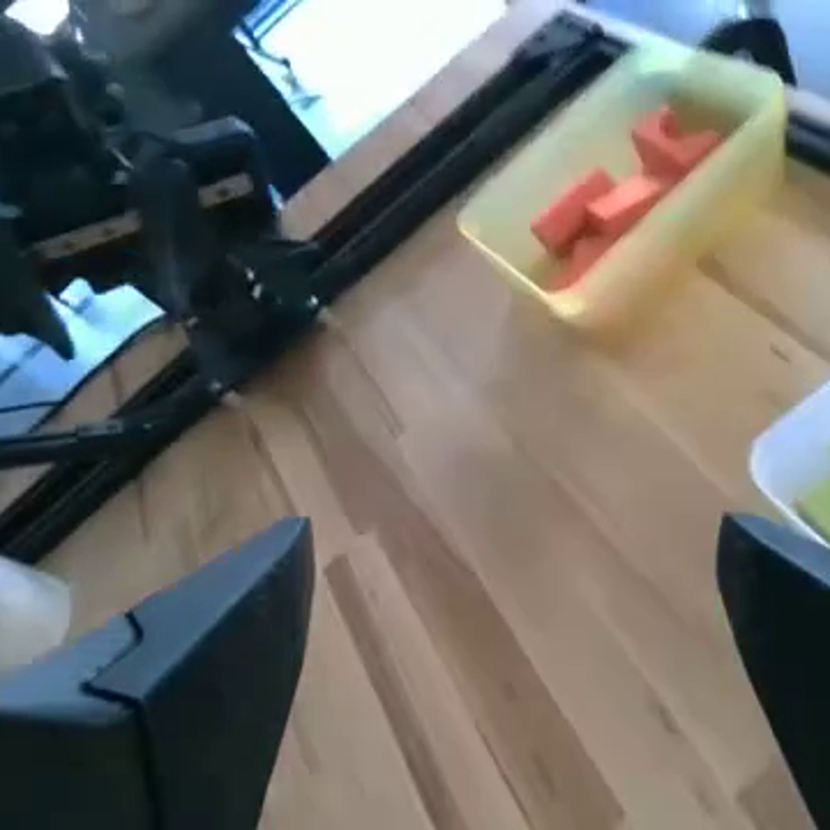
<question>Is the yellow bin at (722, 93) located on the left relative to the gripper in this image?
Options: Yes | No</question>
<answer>No</answer>
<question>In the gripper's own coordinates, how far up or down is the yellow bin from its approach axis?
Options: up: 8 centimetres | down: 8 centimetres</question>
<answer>up: 8 centimetres</answer>
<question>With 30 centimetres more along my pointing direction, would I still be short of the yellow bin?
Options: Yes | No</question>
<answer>Yes</answer>
